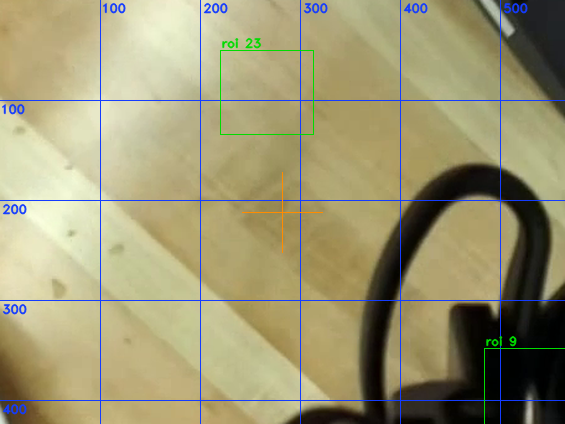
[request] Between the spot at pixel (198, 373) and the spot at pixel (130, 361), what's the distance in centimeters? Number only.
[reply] 2.6
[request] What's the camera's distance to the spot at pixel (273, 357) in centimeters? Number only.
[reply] 34.0
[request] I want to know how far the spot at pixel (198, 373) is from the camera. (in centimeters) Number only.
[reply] 34.6
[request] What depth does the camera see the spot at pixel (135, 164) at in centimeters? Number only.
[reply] 34.4
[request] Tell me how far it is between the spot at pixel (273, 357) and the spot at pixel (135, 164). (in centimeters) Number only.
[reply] 8.7
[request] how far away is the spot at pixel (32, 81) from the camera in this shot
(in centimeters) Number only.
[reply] 34.8
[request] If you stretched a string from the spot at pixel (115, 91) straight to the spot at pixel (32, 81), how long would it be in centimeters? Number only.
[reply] 3.1
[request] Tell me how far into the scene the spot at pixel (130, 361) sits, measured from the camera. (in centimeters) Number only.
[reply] 35.0
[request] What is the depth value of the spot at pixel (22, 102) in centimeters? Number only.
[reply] 35.0
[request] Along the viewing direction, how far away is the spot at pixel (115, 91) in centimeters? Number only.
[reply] 34.3
